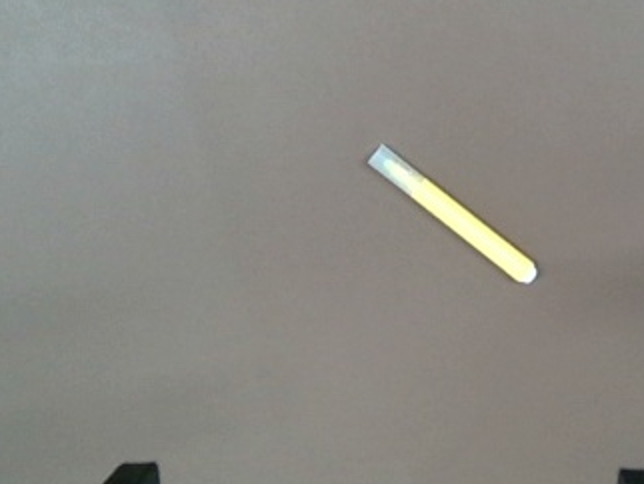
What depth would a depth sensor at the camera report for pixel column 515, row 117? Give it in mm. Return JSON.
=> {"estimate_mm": 480}
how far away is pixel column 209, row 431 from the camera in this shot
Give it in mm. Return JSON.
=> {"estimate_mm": 565}
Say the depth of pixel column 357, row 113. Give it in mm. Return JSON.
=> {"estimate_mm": 494}
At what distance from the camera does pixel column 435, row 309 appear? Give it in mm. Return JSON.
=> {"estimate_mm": 520}
